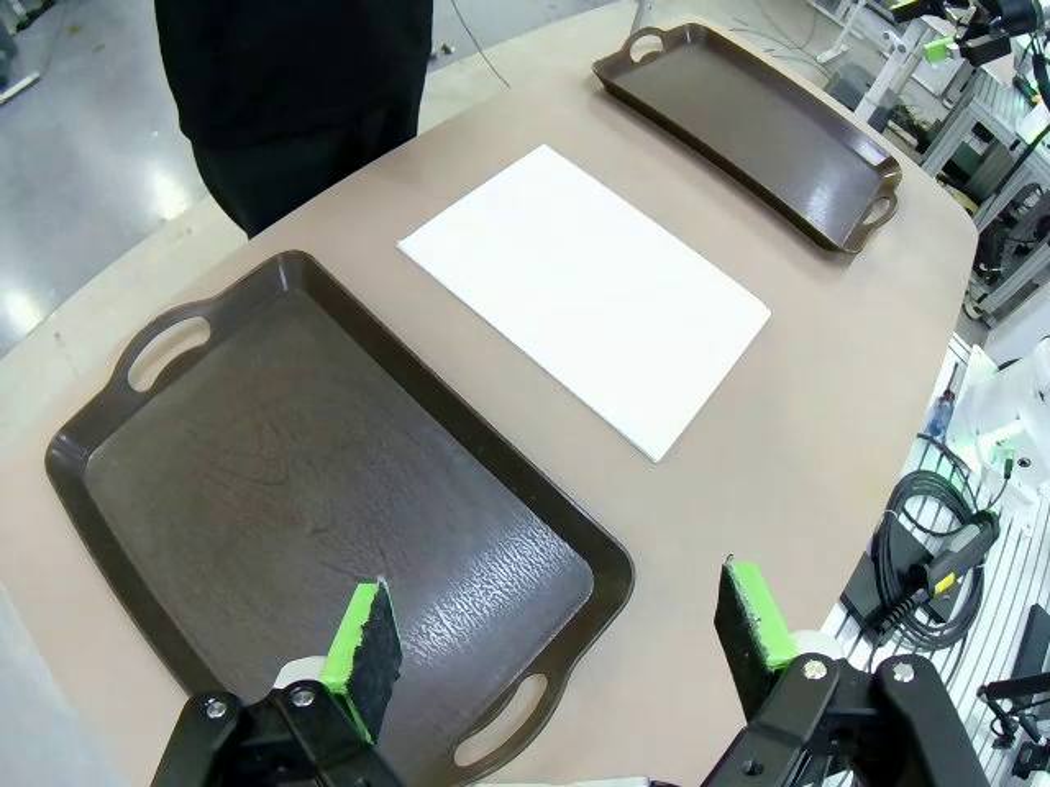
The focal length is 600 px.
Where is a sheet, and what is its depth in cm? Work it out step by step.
Location: (584, 297)
Edge pixels: (477, 189), (715, 388)
Apparent size = √((715 - 477)² + (388 - 189)²) = 310 px
Actual size ≈ 29.5 cm
Distance = focal length · actual size / apparent size = 600 · 29.5 / 310 = 57.1 cm
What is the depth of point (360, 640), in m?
0.11
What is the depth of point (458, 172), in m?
0.56
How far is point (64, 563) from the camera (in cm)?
33.8
